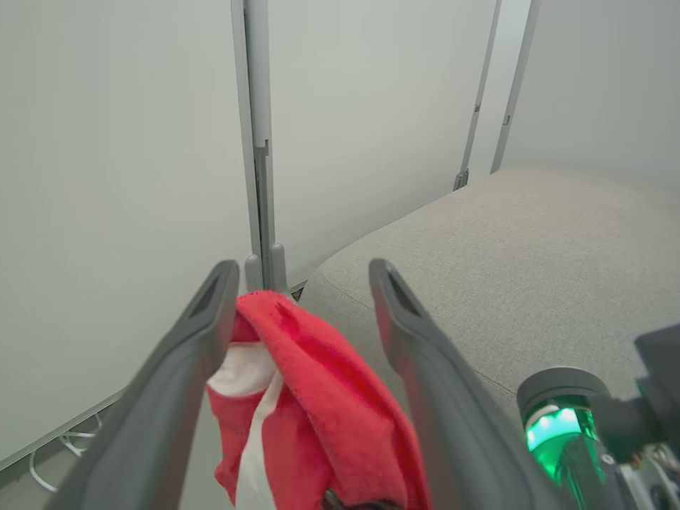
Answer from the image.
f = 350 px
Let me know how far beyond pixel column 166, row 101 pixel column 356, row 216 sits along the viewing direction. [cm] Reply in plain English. Behind pixel column 166, row 101, at a greater camera distance, sits pixel column 356, row 216, by 54.8 centimeters.
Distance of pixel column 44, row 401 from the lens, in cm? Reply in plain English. The range from the camera to pixel column 44, row 401 is 54.3 centimeters.
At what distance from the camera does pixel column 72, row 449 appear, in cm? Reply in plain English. Pixel column 72, row 449 has a depth from the camera of 61.2 centimeters.
